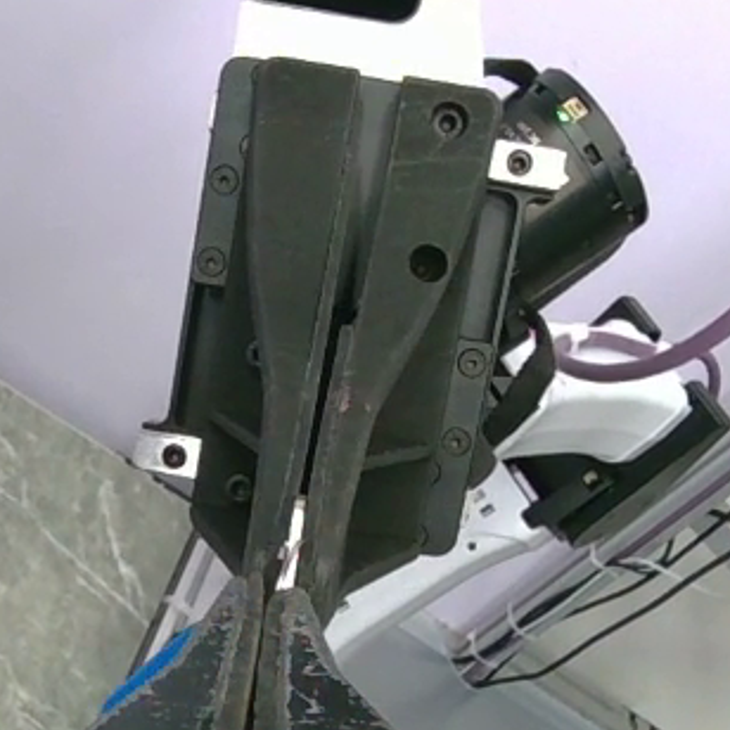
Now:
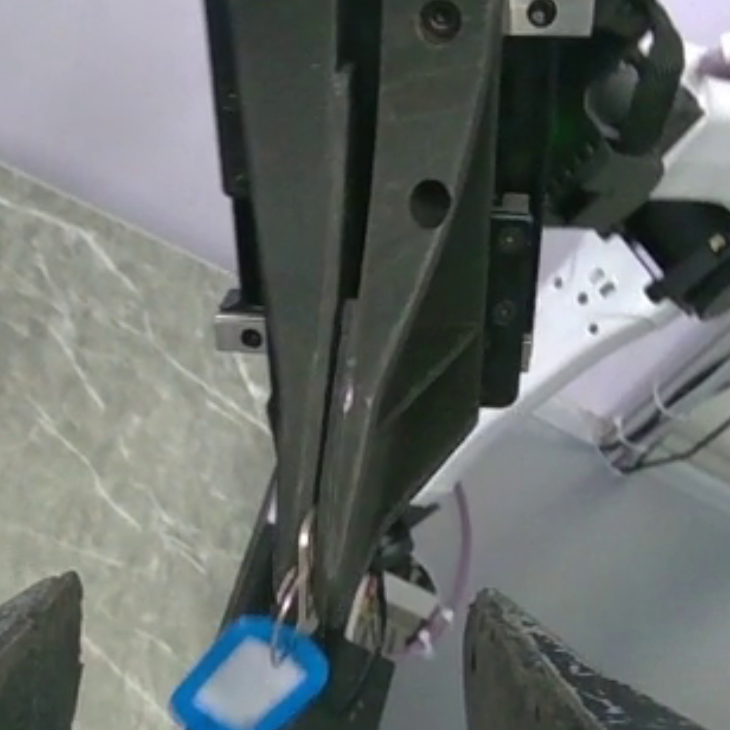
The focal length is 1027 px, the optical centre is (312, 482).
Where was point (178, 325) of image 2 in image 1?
[56, 497]
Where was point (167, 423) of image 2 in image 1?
[33, 594]
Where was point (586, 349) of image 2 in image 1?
[464, 564]
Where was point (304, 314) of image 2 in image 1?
moved
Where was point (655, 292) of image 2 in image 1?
[531, 517]
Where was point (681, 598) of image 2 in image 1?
out of view
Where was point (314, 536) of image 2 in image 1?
moved
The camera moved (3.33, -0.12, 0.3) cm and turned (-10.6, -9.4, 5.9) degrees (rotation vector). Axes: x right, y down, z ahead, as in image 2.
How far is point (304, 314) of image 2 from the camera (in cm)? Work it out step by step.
In image 1: it moved, so can't triangulate
Depth by eye ~ 20.0 cm
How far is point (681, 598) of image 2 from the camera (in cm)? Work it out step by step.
In image 1: out of view, so can't triangulate
Depth by eye ~ 90.6 cm
